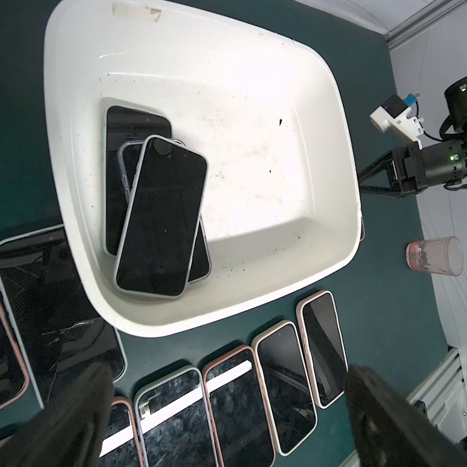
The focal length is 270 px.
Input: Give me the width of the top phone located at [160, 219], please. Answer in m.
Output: 0.070 meters.
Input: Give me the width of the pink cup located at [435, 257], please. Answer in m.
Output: 0.064 meters.
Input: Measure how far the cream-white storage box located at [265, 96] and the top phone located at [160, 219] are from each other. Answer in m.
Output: 0.252 meters.
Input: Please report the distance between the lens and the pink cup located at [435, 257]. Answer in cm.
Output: 53.4 centimeters.
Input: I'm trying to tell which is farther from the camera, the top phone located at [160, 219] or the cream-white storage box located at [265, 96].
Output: The cream-white storage box.
